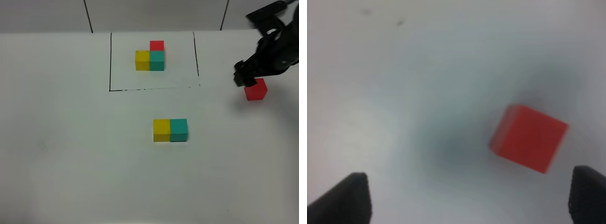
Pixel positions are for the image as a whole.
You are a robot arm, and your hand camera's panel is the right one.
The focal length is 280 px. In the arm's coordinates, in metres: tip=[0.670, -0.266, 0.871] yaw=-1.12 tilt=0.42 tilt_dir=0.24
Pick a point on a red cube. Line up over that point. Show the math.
Red cube: at (527, 137)
Where the gripper would land: (446, 150)
Gap right in the image ≈ 0.058 m
Gap up in the image ≈ 0.013 m
Image right, in the arm's axes = (cos(yaw), sin(yaw)) = (cos(-1.12), sin(-1.12)) = (0.436, -0.900)
Image up, in the arm's axes = (-sin(yaw), cos(yaw)) = (0.900, 0.436)
Move = gap right × image right + gap up × image up = 0.058 × (0.436, -0.900) + 0.013 × (0.900, 0.436) = (0.037, -0.047) m
Goal = tip + move = (0.670, -0.266) + (0.037, -0.047) = (0.707, -0.313) m
Length of the move = √(0.037² + (-0.047)²) = 0.060 m
Lined up to begin with (within 0.02 m)? 0.060 ≥ 0.02, so no
